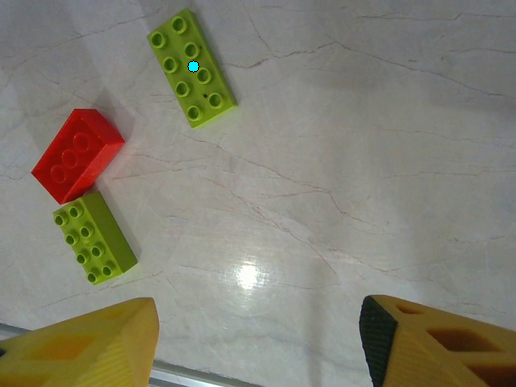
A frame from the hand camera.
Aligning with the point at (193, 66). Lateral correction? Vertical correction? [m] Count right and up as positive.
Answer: -0.039, +0.058
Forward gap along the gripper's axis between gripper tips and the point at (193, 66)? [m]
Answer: 0.137
